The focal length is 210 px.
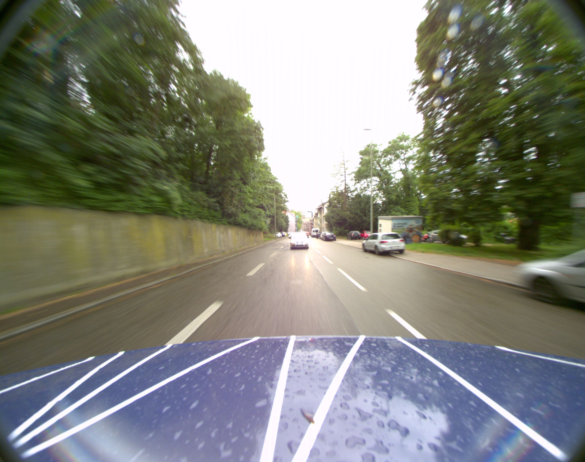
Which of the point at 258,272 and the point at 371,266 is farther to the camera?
the point at 371,266

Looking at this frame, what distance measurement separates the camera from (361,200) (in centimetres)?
3841

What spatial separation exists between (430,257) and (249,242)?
58.1 feet

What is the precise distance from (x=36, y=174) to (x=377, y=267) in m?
11.5

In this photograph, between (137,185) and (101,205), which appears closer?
(101,205)

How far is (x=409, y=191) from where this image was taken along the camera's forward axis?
130 ft

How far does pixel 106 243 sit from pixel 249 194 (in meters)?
21.1

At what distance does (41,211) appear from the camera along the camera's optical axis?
4.90 meters

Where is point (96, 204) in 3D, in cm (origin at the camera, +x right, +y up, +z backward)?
(-590, 86, -616)

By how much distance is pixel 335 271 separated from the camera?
8.62m

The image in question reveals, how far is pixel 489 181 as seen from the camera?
37.4ft

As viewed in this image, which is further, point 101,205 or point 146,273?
point 146,273

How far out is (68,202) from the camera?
18.2ft

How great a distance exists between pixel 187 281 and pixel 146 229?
276cm

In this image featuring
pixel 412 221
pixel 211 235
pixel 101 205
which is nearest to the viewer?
pixel 101 205

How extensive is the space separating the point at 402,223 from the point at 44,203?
72.8 feet

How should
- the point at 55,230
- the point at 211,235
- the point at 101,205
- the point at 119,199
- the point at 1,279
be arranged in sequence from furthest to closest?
1. the point at 211,235
2. the point at 119,199
3. the point at 101,205
4. the point at 55,230
5. the point at 1,279

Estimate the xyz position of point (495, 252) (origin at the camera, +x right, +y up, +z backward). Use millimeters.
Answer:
(14822, -1394, -15060)

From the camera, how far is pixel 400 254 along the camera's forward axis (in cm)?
1349

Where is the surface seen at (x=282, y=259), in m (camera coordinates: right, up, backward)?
(-0.67, -1.63, -12.72)

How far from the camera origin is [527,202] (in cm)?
1254

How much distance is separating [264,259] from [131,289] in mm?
7362

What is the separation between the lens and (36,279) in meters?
4.72
